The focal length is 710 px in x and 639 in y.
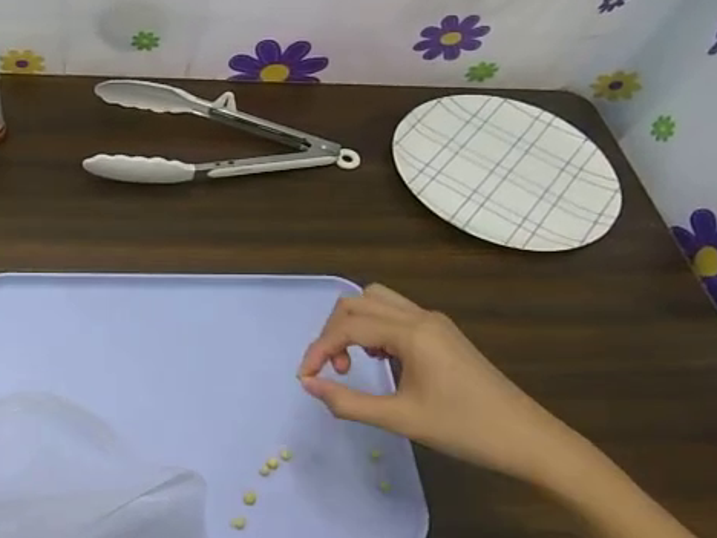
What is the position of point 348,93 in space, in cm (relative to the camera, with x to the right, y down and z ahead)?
(-1.0, -18.9, 71.4)

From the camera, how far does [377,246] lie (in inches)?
24.39

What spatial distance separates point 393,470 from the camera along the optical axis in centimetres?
49.8

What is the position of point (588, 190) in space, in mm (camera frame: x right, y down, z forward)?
(193, -79, 717)

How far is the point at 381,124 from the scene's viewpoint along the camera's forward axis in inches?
27.49

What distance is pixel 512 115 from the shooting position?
0.758 metres

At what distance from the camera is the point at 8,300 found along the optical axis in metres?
0.457

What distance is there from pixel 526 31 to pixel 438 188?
0.193 metres

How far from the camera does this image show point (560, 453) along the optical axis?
1.206 ft

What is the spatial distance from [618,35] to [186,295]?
0.516 m

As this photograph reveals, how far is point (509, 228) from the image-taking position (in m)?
0.668

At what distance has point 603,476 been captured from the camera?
37.0 cm

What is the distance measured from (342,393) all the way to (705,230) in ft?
1.528

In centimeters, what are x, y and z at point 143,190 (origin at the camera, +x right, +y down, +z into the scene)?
(-17.7, -7.3, 57.9)

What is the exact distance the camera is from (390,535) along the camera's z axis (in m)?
0.472
